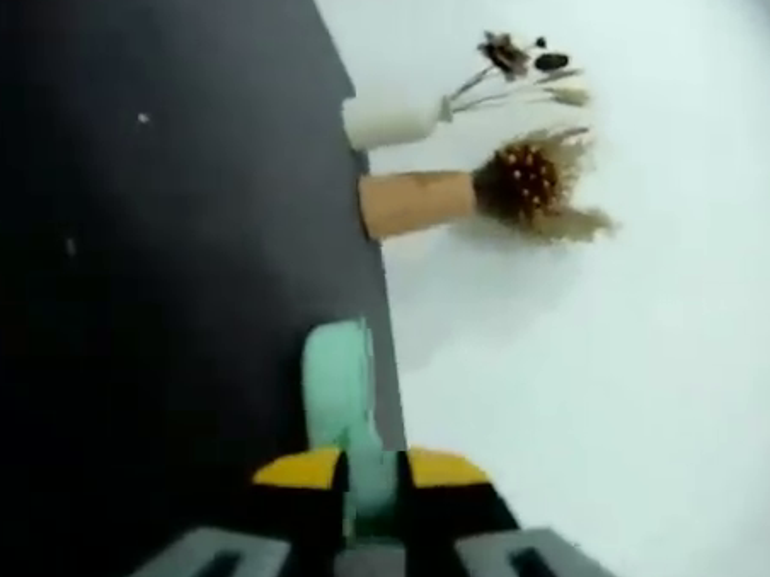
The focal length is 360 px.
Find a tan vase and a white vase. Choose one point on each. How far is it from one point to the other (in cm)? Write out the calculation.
Tan vase: at (411, 201), depth ≈ 42.4 cm
White vase: at (380, 119), depth ≈ 41.6 cm
Offset in the image plane ≈ 11.1 cm
Depth offset = 42.4 - 41.6 = 0.8 cm
Distance = √(offset in the image plane² + depth offset²) = √(11.1² + 0.8²) = 11.1 cm
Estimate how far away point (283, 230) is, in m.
0.190
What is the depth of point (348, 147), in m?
0.416
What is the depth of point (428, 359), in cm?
55.9
